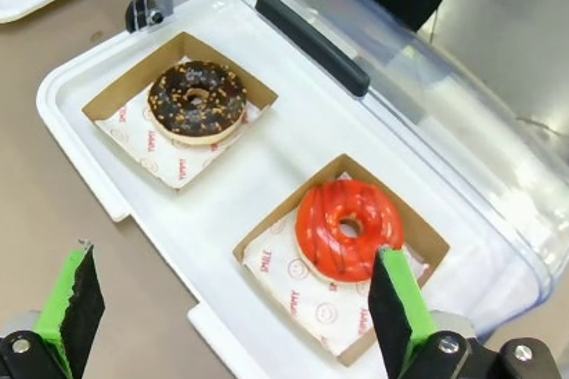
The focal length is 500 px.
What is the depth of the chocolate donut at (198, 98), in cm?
47.9
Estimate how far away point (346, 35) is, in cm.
31.3
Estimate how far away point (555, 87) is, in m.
1.73
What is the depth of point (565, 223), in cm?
26.2
